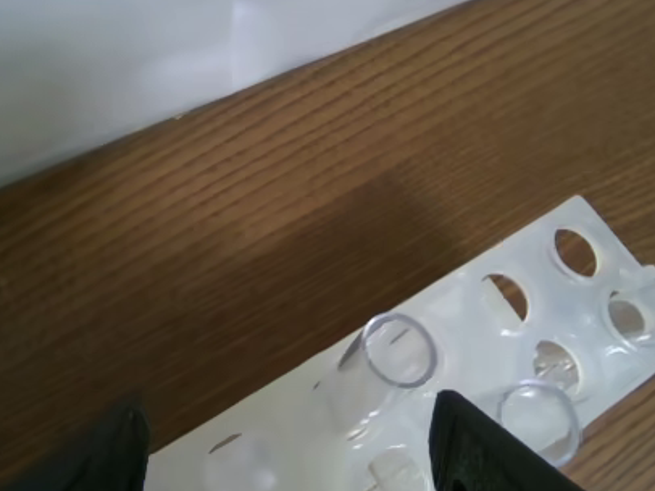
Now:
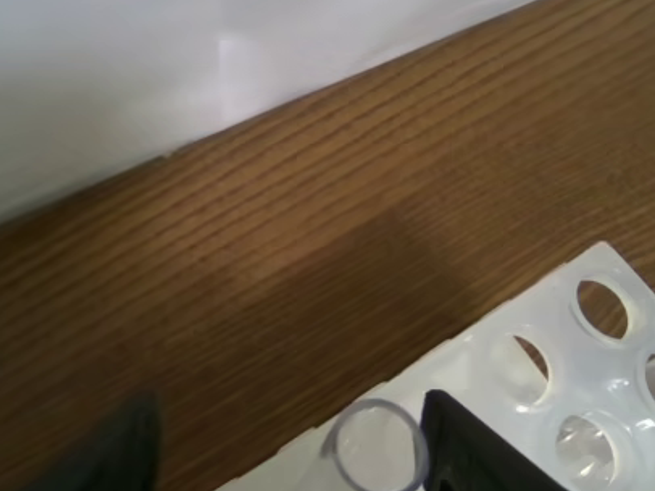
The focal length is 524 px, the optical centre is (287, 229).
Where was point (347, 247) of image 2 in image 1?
[347, 206]
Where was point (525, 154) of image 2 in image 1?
[512, 123]
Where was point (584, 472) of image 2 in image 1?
[554, 385]
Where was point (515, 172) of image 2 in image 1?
[503, 140]
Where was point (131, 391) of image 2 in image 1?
[150, 332]
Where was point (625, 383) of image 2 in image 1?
[591, 313]
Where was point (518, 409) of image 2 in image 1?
[503, 333]
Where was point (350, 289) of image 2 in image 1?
[350, 244]
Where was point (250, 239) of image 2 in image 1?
[258, 197]
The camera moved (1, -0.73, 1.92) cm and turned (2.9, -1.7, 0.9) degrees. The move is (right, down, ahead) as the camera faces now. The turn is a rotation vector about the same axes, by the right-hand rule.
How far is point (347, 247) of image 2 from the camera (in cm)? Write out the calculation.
Same point in image 1: (347, 206)
Lens distortion: small
Corrected for the turn = (347, 206) rotated by (-2.9, 1.7, -0.9) degrees = (363, 231)
Shift in x = 363 - 347 = 16 px
Pixels from centre = 363 - 287 = 76 px
Depth = (focal length × move right - pixels from centre × move ahead) / shift = (524 × 1 - 76 × 1.92) / 16 = (524 - 145.92) / 16 = 378.08 / 16 = 23.6 cm
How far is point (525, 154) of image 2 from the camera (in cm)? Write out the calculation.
Same point in image 1: (512, 123)
Lens distortion: small
Corrected for the turn = (512, 123) rotated by (-2.9, 1.7, -0.9) degrees = (527, 145)
Shift in y = 145 - 154 = -9 px, too small to triangulate
Estimated depth ≈ 27.4 cm
